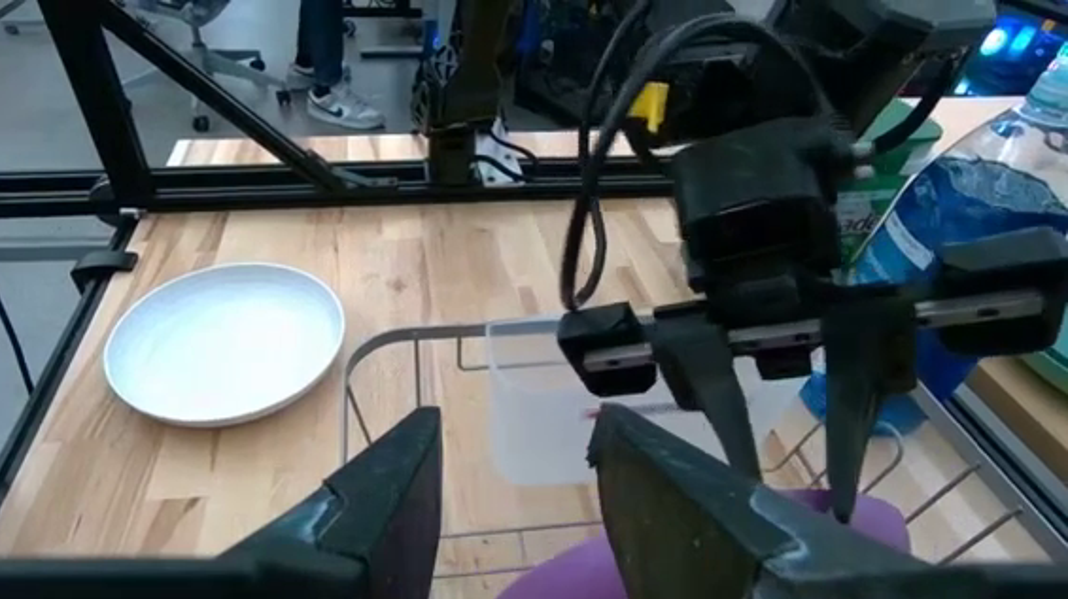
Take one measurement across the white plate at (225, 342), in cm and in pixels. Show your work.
Real size ~ 19.0 cm
Edges: (106, 345), (341, 345)
Apparent size = 341 - 106 = 235 px
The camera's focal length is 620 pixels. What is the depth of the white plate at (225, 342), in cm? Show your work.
Distance from the camera = focal length * real size / apparent size = 620 * 19.0 / 235 = 50.1 cm
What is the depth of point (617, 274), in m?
0.64
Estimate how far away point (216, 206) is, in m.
0.70
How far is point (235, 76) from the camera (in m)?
2.56
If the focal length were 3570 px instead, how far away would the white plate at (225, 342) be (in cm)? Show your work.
Distance from the camera = focal length * real size / apparent size = 3570 * 19.0 / 235 = 288.6 cm
